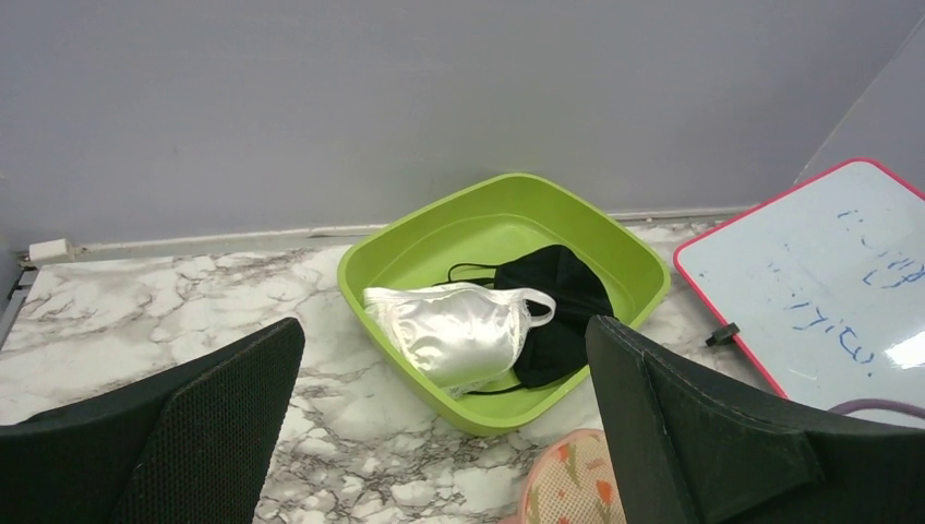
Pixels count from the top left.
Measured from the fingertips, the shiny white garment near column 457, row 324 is 31.9 centimetres away.
